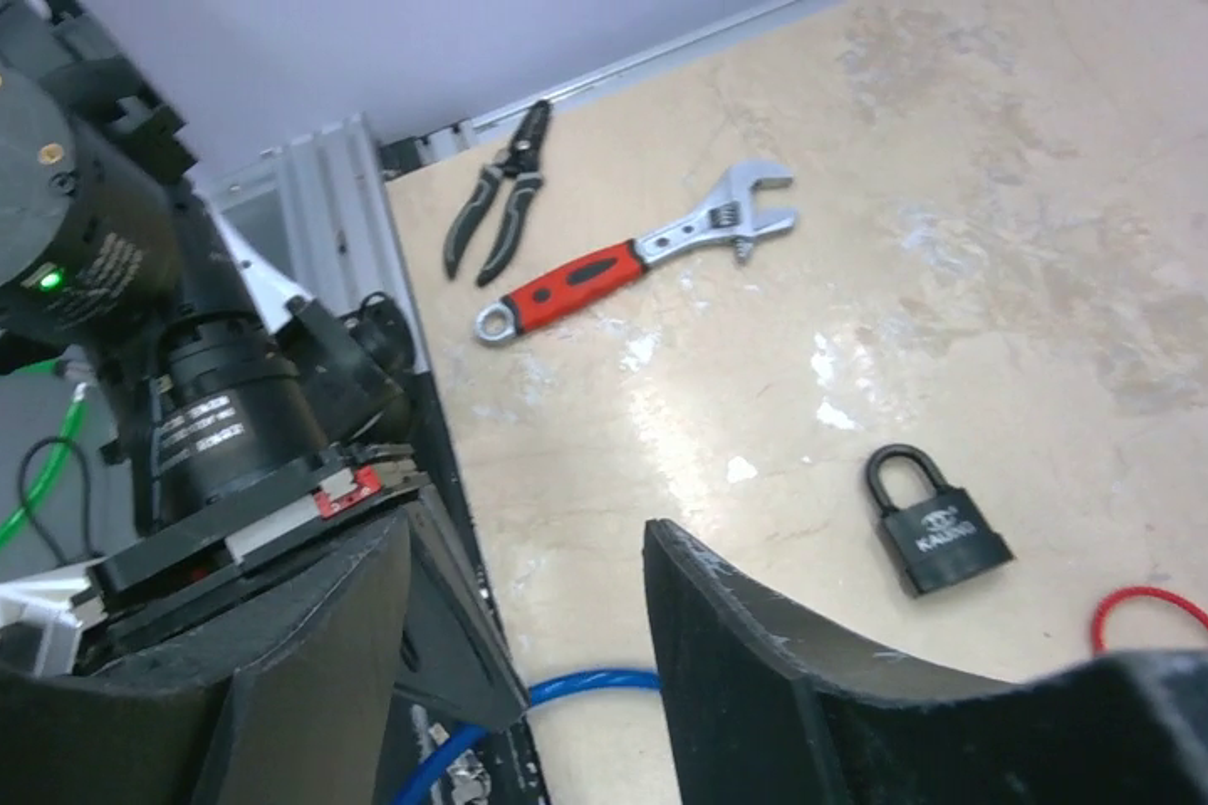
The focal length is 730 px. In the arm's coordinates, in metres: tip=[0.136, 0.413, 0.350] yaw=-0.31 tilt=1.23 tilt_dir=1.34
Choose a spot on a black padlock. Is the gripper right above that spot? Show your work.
Black padlock: at (940, 537)
Going straight down, the gripper lands at: (640, 667)
Offset right in the image ≈ 0.176 m
Offset up in the image ≈ 0.065 m
Image right, in the arm's axes = (cos(yaw), sin(yaw)) = (cos(-0.31), sin(-0.31)) = (0.952, -0.305)
Image up, in the arm's axes = (-sin(yaw), cos(yaw)) = (0.305, 0.952)
Move = offset right · image right + offset up · image up = 0.176 · (0.952, -0.305) + 0.065 · (0.305, 0.952) = (0.187, 0.008) m
Target = tip + move = (0.136, 0.413) + (0.187, 0.008) = (0.323, 0.421) m
Length of the move = √(0.187² + 0.008²) = 0.187 m
Lined up (within 0.02 m)? 0.187 ≥ 0.02, so no
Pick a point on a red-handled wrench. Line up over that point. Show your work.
Red-handled wrench: at (723, 222)
Going straight down, the gripper lands at: (640, 667)
Offset right in the image ≈ 0.079 m
Offset up in the image ≈ 0.300 m
Image right, in the arm's axes = (cos(yaw), sin(yaw)) = (cos(-0.31), sin(-0.31)) = (0.952, -0.305)
Image up, in the arm's axes = (-sin(yaw), cos(yaw)) = (0.305, 0.952)
Move = offset right · image right + offset up · image up = 0.079 · (0.952, -0.305) + 0.300 · (0.305, 0.952) = (0.167, 0.262) m
Target = tip + move = (0.136, 0.413) + (0.167, 0.262) = (0.303, 0.675) m
Length of the move = √(0.167² + 0.262²) = 0.311 m
Already lined up (within 0.02 m)? 0.311 ≥ 0.02, so no
